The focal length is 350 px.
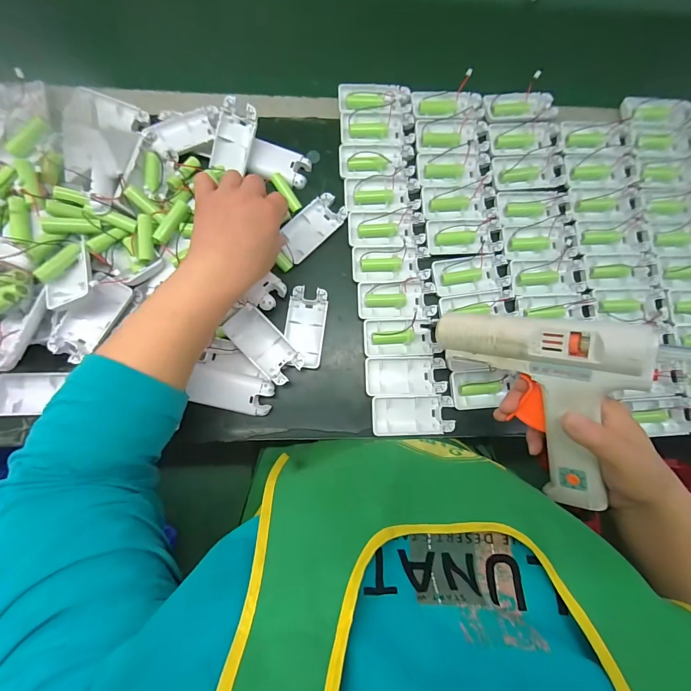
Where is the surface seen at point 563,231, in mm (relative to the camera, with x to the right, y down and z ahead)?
(281, -147, 448)

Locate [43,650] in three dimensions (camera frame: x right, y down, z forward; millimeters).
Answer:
(-156, 158, 180)

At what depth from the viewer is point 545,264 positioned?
44.7 centimetres

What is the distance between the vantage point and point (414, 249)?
43.3 centimetres

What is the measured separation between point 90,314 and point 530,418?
465mm

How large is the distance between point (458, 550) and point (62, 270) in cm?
44.1

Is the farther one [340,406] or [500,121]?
[500,121]

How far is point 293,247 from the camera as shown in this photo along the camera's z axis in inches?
16.77

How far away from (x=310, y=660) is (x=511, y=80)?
0.784 m

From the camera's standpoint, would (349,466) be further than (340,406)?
No

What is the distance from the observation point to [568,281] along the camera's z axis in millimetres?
445

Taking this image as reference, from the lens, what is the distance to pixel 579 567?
0.749ft

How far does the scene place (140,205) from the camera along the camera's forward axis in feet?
1.191

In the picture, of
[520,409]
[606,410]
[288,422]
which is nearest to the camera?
[606,410]

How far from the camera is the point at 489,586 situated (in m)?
0.233

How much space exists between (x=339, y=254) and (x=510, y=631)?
379 millimetres

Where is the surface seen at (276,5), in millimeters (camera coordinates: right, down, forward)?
(-98, -483, 493)

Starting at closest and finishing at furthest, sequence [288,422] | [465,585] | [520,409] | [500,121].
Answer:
[465,585] → [520,409] → [288,422] → [500,121]

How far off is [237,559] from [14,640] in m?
0.116

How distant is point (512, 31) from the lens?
53.6 cm

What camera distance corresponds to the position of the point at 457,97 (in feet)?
1.529

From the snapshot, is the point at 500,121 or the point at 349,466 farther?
the point at 500,121

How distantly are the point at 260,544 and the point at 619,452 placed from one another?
0.918ft
